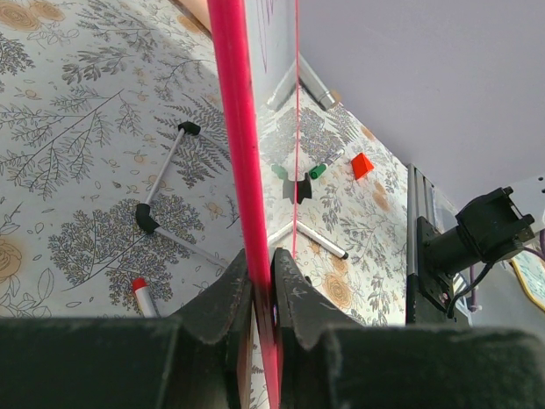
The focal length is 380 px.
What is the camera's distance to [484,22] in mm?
697

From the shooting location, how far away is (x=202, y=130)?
1.384 ft

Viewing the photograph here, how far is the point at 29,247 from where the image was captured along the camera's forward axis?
23.3 centimetres

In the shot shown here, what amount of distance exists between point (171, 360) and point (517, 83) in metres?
0.886

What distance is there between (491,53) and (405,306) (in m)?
0.535

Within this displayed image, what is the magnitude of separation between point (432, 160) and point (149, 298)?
76.1cm

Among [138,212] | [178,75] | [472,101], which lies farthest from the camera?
[472,101]

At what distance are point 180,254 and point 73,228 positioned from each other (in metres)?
0.082

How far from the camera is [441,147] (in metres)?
0.831

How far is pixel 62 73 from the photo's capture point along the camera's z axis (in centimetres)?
33.7

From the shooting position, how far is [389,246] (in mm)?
552

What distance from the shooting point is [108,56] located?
0.393m

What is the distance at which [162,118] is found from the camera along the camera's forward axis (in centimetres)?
39.1

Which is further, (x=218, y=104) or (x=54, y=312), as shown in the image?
(x=218, y=104)

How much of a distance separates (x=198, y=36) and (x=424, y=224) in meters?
0.478

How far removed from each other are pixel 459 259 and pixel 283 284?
1.759ft

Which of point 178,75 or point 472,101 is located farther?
point 472,101

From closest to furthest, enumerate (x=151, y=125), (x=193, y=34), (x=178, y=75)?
1. (x=151, y=125)
2. (x=178, y=75)
3. (x=193, y=34)

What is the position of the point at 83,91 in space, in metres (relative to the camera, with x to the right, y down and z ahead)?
(-0.172, -0.102, 0.340)

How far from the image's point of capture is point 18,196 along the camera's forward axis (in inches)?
9.72

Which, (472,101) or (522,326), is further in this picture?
(472,101)

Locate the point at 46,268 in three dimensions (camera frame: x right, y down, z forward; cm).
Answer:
(-14.2, 4.0, 23.2)

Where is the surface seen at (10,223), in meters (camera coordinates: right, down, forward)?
(-0.165, 0.012, 0.234)
